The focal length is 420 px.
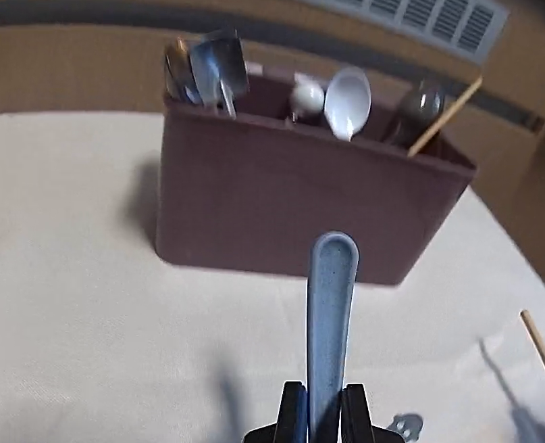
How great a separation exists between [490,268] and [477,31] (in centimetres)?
26.5

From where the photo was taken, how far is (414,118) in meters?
0.28

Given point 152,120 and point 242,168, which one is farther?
point 152,120

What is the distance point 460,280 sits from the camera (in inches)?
12.59

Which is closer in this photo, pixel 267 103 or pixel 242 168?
pixel 242 168

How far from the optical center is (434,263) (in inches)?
12.84

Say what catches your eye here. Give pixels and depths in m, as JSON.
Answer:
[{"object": "long blue plastic spoon", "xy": [328, 342], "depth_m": 0.103}, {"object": "dark maroon plastic utensil caddy", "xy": [293, 207], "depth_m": 0.234}, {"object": "white cloth-covered table", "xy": [16, 315], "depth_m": 0.193}]

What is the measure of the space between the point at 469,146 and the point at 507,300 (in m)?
0.25

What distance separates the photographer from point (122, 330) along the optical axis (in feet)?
0.68

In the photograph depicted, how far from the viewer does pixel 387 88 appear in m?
0.43

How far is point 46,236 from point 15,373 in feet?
0.33

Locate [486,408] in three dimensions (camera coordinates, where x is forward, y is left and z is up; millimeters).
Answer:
(219, -135, -116)

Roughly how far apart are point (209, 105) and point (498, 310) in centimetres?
27.1

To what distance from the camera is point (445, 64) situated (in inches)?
16.34

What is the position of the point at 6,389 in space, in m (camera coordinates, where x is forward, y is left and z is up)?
(0.159, 0.132, -0.074)

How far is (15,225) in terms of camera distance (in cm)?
24.4

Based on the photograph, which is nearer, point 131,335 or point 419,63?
point 131,335

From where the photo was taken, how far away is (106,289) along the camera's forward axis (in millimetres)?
225
